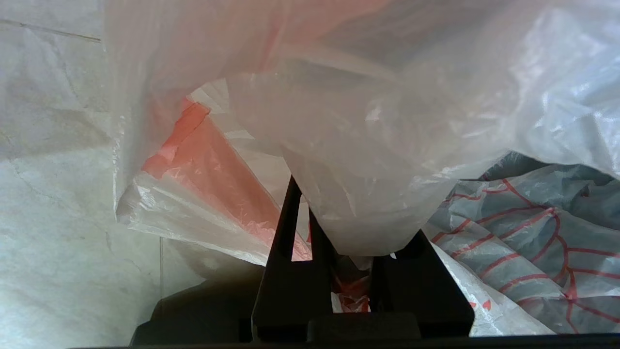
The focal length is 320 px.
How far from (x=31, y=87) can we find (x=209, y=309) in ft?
1.21

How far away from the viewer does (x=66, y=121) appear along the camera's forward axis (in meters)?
0.33

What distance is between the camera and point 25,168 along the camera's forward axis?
1.168 ft

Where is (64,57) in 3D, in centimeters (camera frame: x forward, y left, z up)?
(29.4, 22.7, 11.3)

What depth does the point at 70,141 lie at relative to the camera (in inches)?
13.54

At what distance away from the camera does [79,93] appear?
12.37 inches

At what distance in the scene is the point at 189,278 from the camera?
1.693 feet

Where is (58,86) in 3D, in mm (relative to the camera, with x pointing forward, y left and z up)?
(308, 244, 91)

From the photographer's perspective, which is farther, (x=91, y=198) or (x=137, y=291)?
(x=137, y=291)

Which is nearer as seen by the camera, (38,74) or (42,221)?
(38,74)

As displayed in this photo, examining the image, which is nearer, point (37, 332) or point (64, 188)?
point (64, 188)

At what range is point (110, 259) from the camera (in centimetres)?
46.0

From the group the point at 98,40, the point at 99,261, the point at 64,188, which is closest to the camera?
the point at 98,40

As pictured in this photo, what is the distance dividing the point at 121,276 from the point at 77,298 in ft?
0.29

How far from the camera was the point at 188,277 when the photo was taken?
0.51m

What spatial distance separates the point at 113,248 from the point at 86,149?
167 millimetres

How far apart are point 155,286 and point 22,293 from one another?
0.18m

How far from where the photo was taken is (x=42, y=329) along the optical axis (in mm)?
525

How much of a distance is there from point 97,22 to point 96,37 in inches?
0.52

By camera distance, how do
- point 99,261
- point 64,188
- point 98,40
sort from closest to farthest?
1. point 98,40
2. point 64,188
3. point 99,261

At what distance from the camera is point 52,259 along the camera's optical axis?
440 mm

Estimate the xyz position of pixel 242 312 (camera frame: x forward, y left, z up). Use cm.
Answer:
(47.3, 9.6, -20.3)

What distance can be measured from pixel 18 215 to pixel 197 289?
0.877 feet
